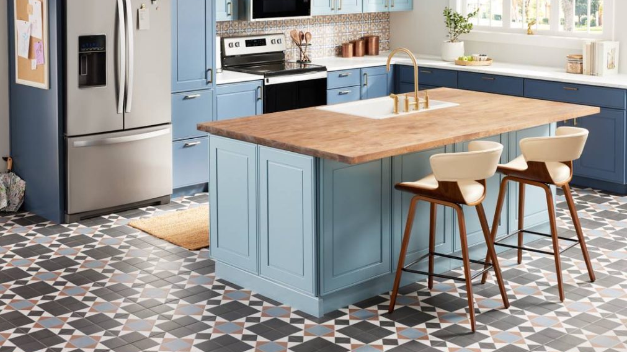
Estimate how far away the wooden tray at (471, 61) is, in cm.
771.5
